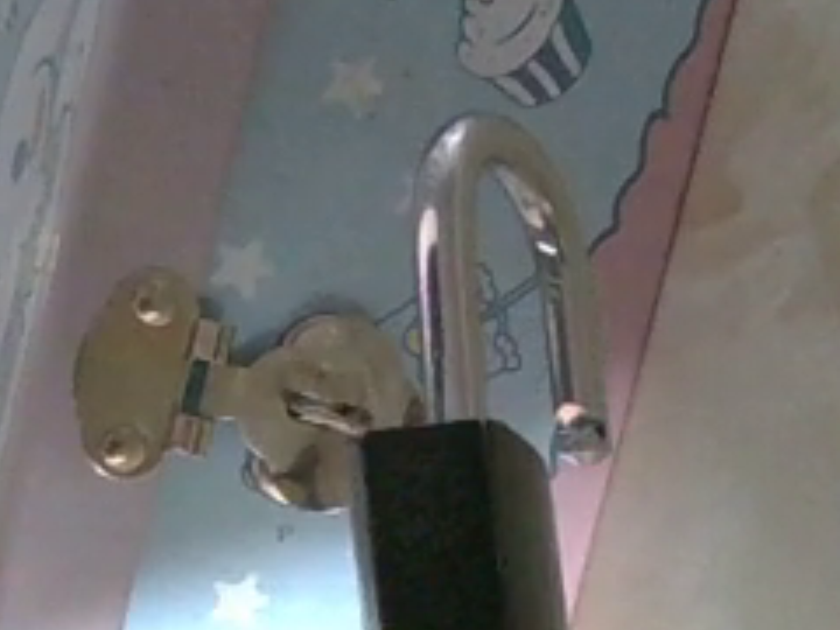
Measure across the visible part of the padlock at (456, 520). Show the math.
True span ≈ 1.3 cm
Endpoints: (350, 517), (553, 524)
Apparent span = √((553 - 350)² + (524 - 517)²) = 203 px
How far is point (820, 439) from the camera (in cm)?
14.9
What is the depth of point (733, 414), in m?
0.16
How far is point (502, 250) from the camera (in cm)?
15.4
